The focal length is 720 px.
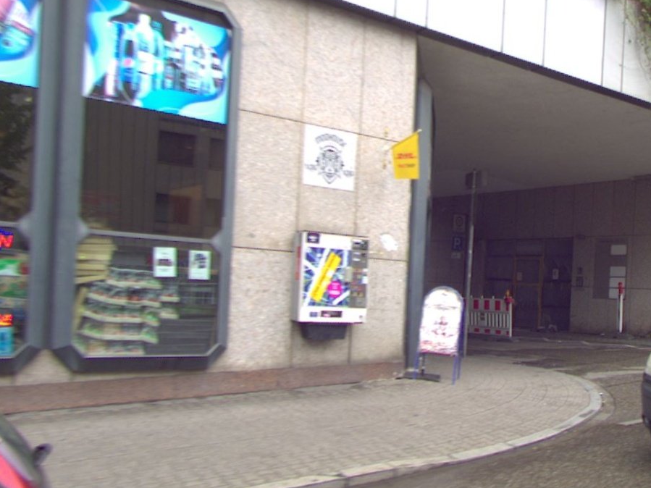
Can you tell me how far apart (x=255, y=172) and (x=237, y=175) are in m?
0.22

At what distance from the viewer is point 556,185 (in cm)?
2149

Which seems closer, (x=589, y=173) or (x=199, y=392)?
(x=199, y=392)

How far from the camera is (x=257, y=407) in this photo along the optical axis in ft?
24.7

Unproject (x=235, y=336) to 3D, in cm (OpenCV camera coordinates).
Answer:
(-100, 101, 829)

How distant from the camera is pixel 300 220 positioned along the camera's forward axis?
8735 millimetres

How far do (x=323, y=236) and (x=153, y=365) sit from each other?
7.69 feet

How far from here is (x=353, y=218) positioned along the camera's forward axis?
9.11 meters

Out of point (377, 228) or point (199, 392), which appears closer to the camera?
point (199, 392)

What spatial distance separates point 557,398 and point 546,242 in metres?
13.9

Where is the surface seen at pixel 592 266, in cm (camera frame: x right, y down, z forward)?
(776, 62, 2019)

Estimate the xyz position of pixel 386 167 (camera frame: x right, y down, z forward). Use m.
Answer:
(0.80, -0.95, 9.38)

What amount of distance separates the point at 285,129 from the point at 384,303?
2458 millimetres

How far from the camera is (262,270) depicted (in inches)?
334

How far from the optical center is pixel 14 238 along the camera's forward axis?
7.16 metres

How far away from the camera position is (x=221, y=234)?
26.5ft

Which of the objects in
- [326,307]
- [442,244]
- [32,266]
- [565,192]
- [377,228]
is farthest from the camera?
[442,244]

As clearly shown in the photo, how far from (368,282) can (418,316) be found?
4.79ft

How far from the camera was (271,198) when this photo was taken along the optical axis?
8.57 m

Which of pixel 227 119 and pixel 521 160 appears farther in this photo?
pixel 521 160

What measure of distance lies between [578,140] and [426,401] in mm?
9802

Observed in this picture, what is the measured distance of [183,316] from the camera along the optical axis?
7.86m

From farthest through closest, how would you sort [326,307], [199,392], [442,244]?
[442,244] → [326,307] → [199,392]
